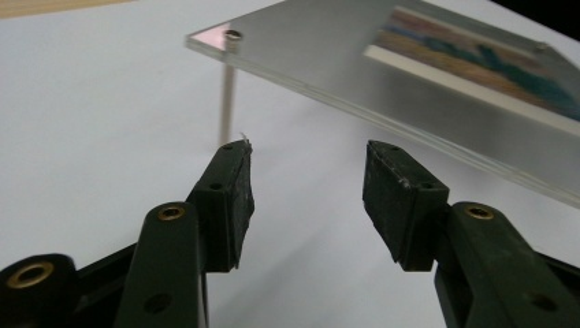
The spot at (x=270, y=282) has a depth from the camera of 13.5 centimetres.
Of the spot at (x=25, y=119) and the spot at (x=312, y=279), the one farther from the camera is the spot at (x=25, y=119).
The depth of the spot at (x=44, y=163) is 15.4 centimetres.
